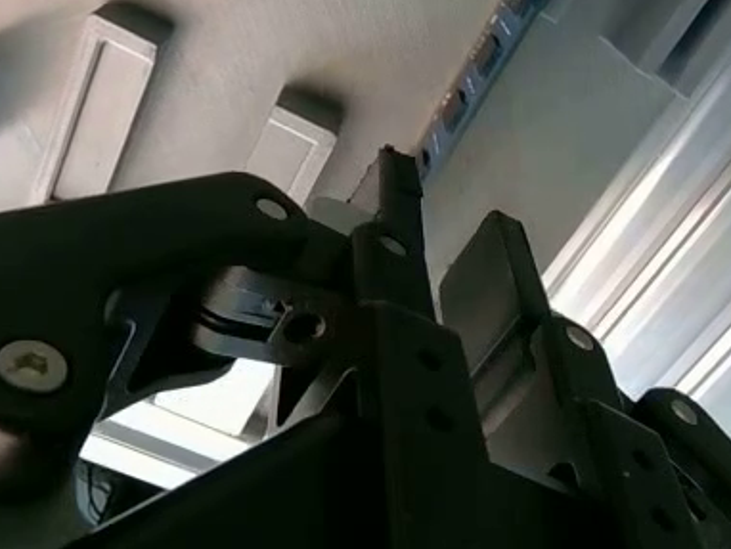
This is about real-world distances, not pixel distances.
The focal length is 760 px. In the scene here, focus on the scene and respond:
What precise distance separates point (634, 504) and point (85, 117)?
0.526 feet

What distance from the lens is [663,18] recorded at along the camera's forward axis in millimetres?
164

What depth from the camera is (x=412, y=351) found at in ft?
0.309

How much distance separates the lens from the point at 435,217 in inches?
8.37

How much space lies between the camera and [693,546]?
3.32 inches

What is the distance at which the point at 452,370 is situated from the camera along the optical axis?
0.095 m

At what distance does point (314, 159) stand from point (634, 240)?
9.7cm

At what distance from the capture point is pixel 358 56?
190mm

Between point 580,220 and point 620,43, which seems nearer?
point 620,43

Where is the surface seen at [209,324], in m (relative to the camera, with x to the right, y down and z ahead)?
(-0.022, 0.007, 0.110)

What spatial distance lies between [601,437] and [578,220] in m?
0.124

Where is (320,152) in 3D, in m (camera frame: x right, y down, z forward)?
(-0.011, -0.031, 0.192)

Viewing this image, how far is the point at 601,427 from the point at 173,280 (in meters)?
0.059

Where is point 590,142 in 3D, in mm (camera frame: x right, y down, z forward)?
(60, -35, 200)

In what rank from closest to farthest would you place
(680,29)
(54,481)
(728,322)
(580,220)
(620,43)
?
(54,481) → (680,29) → (620,43) → (580,220) → (728,322)

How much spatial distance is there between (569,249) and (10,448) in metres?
0.181

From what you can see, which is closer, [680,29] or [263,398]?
[680,29]

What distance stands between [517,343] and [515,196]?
0.293 feet

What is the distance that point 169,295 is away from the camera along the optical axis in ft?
0.325

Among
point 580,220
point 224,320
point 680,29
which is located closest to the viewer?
point 224,320

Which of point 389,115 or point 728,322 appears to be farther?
point 728,322

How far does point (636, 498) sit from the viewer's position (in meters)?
0.087

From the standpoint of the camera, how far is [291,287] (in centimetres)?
10.9
